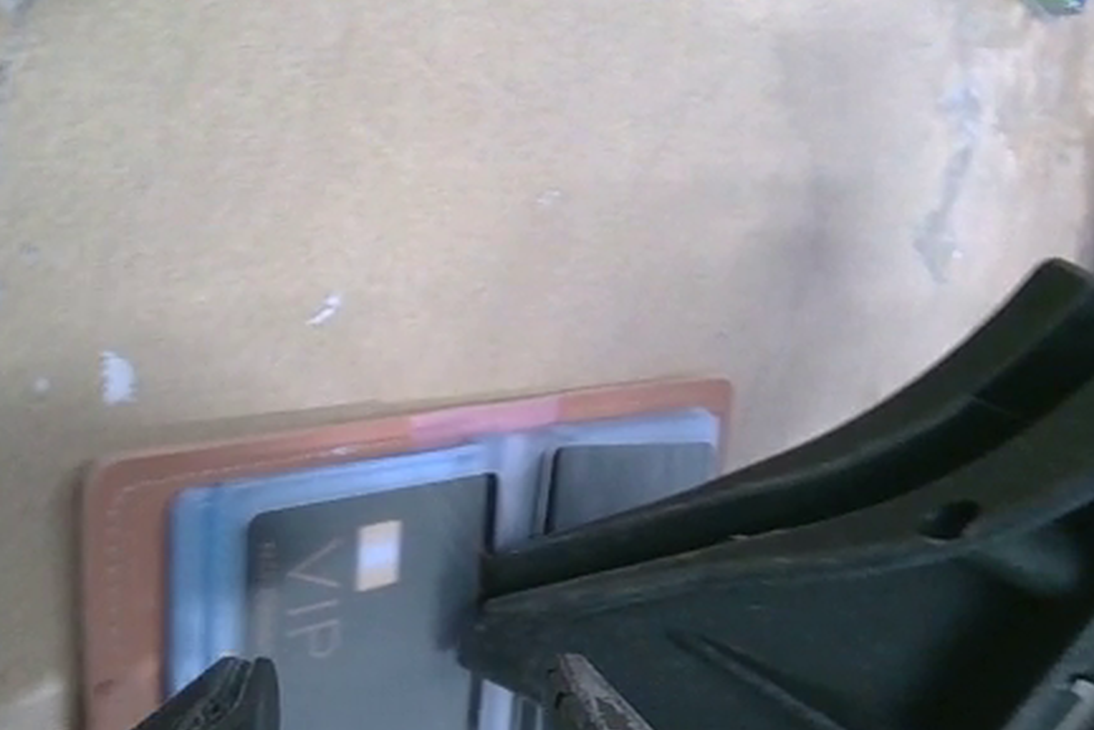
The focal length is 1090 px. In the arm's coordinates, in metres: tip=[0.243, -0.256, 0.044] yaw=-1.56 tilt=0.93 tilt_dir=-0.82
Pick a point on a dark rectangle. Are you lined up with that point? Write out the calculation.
Dark rectangle: pixel (362, 564)
Spot straight below the gripper: (276, 623)
Offset right in the picture ≈ 0.017 m
Offset up in the picture ≈ 0.006 m
Picture right, in the arm's axes = (cos(yaw), sin(yaw)) = (cos(-1.56), sin(-1.56)) = (0.011, -1.000)
Picture up, in the arm's axes = (-sin(yaw), cos(yaw)) = (1.000, 0.011)
Move = offset right × picture right + offset up × picture up = 0.017 × (0.011, -1.000) + 0.006 × (1.000, 0.011) = (0.006, -0.017) m
New position = tip + move = (0.243, -0.256) + (0.006, -0.017) = (0.249, -0.273) m
Distance to move = √(0.006² + (-0.017)²) = 0.018 m
Lined up (within 0.02 m)? 0.018 < 0.02, so yes
